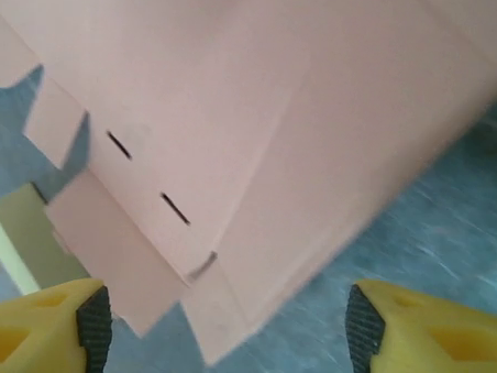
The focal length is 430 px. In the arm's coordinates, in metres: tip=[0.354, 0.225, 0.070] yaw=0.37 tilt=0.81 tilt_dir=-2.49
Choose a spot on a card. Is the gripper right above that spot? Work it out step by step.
Card: at (211, 310)
Spot straight below the gripper: (357, 180)
Gap right in the image: about -0.057 m
Gap up in the image: about -0.127 m
Image right, in the arm's axes = (cos(yaw), sin(yaw)) = (cos(0.37), sin(0.37)) = (0.932, 0.362)
Image up, in the arm's axes = (-sin(yaw), cos(yaw)) = (-0.362, 0.932)
Move = gap right * image right + gap up * image up = -0.057 * (0.932, 0.362) + (-0.127) * (-0.362, 0.932) = (-0.007, -0.139) m
Target = tip + move = (0.354, 0.225) + (-0.007, -0.139) = (0.347, 0.086) m
Length of the move = sqrt((-0.007)^2 + (-0.139)^2) = 0.139 m
Lined up (within 0.02 m)? 0.139 >= 0.02, so no
